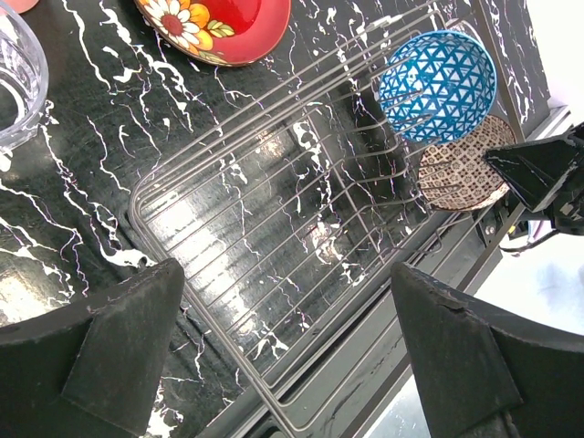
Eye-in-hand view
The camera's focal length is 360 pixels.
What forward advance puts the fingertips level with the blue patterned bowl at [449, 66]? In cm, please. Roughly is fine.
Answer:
27 cm
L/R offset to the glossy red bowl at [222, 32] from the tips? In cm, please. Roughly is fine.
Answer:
7 cm to the left
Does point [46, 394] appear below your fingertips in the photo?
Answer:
yes
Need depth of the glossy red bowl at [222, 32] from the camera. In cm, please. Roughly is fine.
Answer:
33 cm
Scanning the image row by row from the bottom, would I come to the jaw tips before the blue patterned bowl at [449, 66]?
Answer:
yes
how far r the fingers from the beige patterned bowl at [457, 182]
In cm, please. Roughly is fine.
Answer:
35 cm
